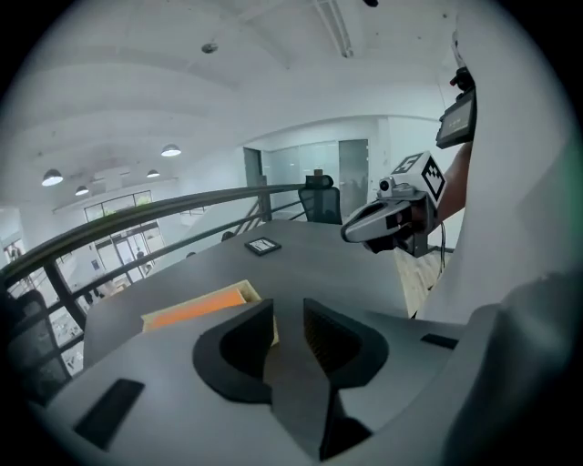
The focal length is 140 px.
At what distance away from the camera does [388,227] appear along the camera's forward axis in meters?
0.159

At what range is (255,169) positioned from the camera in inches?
167.23

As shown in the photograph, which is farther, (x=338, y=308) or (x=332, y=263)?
(x=332, y=263)

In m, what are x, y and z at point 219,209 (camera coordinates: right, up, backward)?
(-1.266, 0.435, -2.328)

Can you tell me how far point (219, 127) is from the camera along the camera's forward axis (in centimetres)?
286.7

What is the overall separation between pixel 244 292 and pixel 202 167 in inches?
195.49

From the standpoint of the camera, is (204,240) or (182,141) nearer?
(204,240)

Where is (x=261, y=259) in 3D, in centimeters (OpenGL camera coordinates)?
(-10.7, -10.1, -51.7)

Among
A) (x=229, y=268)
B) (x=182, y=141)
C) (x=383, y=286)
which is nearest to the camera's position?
(x=383, y=286)

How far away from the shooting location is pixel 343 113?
1.836m

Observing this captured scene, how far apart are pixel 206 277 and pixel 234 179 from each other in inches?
150.49

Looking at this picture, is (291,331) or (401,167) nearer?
(401,167)

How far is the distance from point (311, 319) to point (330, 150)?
176.28 inches

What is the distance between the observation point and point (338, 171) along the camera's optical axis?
370.3 cm

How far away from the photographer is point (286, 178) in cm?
454.8

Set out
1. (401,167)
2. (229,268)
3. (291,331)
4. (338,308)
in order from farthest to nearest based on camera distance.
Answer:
(229,268) → (338,308) → (291,331) → (401,167)

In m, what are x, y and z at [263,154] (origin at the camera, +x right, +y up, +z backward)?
(-0.946, 2.903, -4.565)

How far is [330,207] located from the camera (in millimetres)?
1464

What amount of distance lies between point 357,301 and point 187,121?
4891 mm

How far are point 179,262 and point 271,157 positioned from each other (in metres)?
4.957

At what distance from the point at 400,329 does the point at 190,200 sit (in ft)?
2.976

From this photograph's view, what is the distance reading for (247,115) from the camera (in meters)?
2.474

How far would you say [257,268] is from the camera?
1.524 feet
